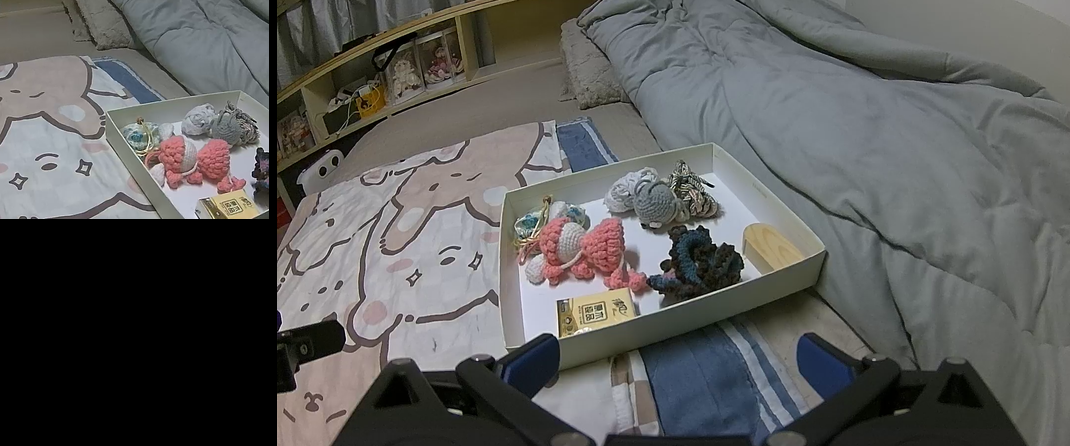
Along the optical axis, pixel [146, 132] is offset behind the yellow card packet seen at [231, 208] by one hundred twenty-two millimetres.
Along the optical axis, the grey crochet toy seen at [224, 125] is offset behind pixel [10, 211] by one hundred forty-two millimetres.
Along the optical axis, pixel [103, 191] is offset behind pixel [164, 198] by fifty millimetres.
